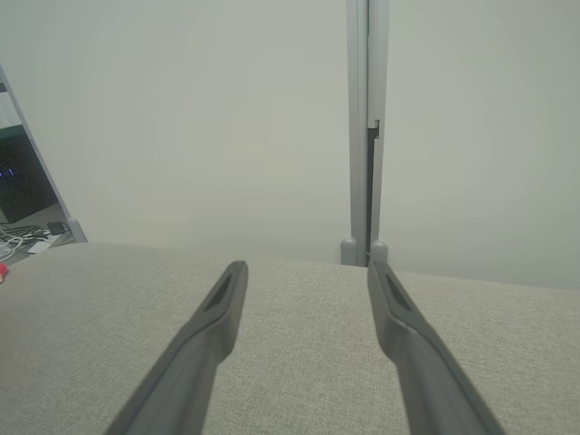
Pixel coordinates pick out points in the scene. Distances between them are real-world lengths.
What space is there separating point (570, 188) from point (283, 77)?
1.847ft

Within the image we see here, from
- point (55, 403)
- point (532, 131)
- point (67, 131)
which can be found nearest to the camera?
point (55, 403)

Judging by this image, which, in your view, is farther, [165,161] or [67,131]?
[67,131]

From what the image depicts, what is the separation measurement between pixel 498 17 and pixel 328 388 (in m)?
0.57

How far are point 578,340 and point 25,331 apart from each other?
1.817 feet

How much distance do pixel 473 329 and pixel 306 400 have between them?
0.556 feet

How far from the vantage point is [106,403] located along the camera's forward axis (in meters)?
0.23

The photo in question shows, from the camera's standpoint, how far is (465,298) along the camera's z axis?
30.6 centimetres

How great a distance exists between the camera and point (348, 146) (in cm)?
62.0

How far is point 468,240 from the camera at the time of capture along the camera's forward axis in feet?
1.98

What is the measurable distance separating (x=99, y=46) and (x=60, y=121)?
0.948ft

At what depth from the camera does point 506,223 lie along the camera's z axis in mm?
559

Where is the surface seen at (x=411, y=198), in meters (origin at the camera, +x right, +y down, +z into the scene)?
(0.250, -0.039, 0.612)

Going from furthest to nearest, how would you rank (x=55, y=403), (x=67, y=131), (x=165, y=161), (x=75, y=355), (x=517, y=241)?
(x=67, y=131) → (x=165, y=161) → (x=517, y=241) → (x=75, y=355) → (x=55, y=403)

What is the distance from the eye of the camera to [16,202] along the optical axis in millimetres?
1898

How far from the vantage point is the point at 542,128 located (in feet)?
1.57

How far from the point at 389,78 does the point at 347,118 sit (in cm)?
10.3

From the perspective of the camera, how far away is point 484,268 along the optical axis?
2.008 feet

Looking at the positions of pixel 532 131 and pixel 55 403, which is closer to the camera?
pixel 55 403

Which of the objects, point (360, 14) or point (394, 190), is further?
point (394, 190)

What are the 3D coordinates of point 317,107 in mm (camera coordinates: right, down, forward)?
(54, -218, 611)

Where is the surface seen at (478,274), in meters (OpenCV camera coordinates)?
(0.407, 0.123, 0.618)

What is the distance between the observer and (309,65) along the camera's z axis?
584mm
